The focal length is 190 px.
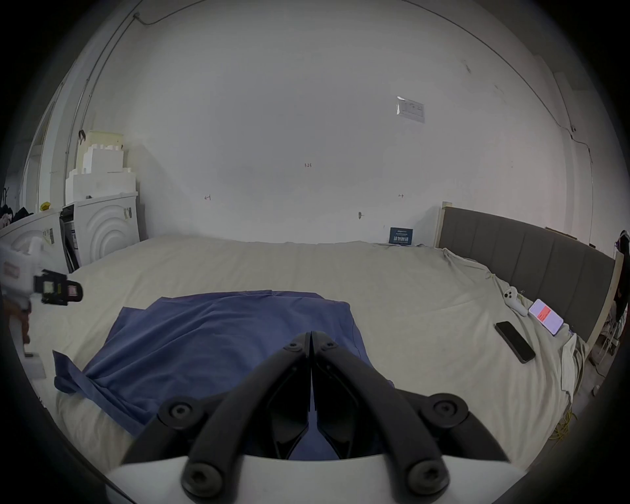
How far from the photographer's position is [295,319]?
1.252 feet

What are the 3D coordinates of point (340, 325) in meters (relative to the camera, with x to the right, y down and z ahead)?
(0.053, 0.155, 0.377)

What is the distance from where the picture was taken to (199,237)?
1.055 meters

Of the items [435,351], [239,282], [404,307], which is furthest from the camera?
[239,282]

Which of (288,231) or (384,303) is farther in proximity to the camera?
(288,231)

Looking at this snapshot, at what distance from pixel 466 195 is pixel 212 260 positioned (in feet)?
5.663

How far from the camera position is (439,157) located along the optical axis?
3.351 feet

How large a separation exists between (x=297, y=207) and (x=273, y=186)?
0.619ft

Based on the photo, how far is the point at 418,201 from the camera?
111.3 centimetres

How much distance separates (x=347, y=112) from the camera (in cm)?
92.9

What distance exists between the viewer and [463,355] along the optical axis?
27.9cm

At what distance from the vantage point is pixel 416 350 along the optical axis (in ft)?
1.025

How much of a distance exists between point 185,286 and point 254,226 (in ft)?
2.275

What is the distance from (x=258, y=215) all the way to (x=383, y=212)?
2.575 feet

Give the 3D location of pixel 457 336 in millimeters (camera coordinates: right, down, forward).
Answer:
(342, 201, 334)

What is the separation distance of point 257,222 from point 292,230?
226 millimetres

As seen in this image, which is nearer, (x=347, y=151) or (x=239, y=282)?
(x=239, y=282)

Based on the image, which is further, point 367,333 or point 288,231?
point 288,231

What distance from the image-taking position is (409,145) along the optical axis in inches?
39.34

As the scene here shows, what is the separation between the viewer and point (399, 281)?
61.1 cm

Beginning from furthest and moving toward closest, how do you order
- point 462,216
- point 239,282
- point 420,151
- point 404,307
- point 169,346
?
point 420,151
point 462,216
point 239,282
point 404,307
point 169,346

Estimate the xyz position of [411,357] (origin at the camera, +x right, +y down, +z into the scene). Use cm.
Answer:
(18.8, 20.6, 29.7)

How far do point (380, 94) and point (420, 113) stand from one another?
0.313 meters
